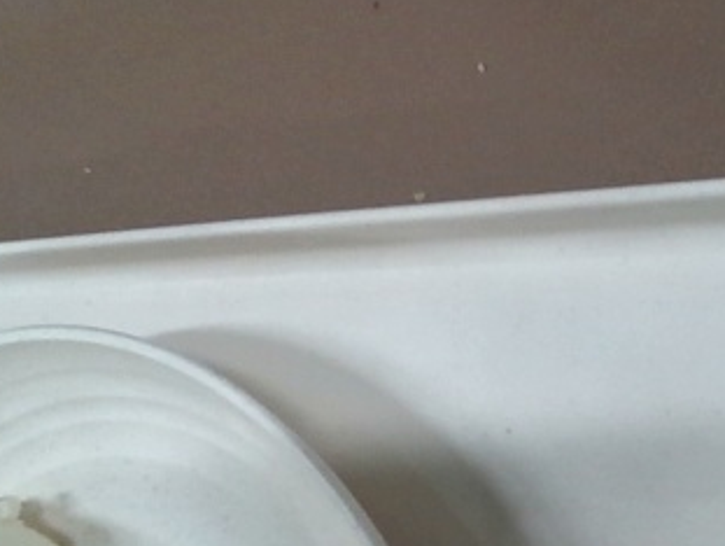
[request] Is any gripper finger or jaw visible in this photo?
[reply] No, no gripper finger or jaw can be seen.
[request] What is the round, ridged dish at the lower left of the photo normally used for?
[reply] A dish like that is normally used for holding or serving food.
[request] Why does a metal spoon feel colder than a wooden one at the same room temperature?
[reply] Metal conducts heat away from your hand faster than wood does.
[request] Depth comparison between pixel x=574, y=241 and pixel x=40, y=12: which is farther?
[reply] pixel x=40, y=12
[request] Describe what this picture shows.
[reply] A round white dish with a pale, partly visible item in it sits on a white raised-edge tray, with a brown surface dotted with a few specks beyond.
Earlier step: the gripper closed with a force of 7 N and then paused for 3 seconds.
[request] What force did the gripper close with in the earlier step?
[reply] 7 N
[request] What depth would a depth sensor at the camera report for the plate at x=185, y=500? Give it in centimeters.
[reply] 18.9
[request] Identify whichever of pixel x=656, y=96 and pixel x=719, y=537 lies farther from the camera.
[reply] pixel x=656, y=96
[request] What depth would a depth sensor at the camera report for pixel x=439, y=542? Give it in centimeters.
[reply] 16.9
